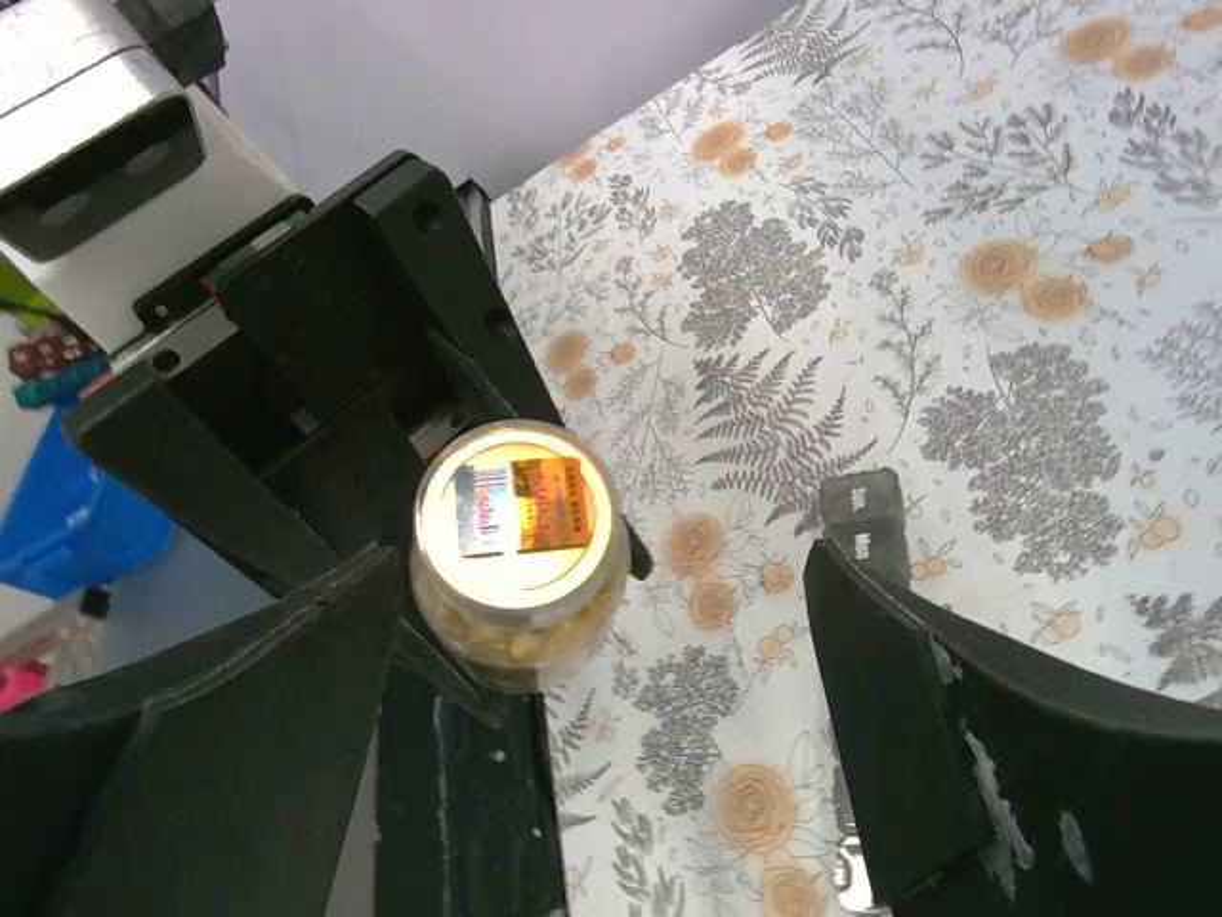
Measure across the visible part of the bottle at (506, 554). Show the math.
Actual size ≈ 4.2 cm
Edges: (412, 546), (629, 566)
Apparent size = √((629 - 412)² + (566 - 546)²) = 218 px
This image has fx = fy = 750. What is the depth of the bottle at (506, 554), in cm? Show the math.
Distance = focal length · actual size / apparent size = 750 · 4.2 / 218 = 14.4 cm
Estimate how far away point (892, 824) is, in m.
0.10
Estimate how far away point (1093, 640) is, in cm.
31.8
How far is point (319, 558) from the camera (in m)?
0.18
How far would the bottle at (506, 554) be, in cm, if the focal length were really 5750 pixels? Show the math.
Distance = focal length · actual size / apparent size = 5750 · 4.2 / 218 = 110.8 cm
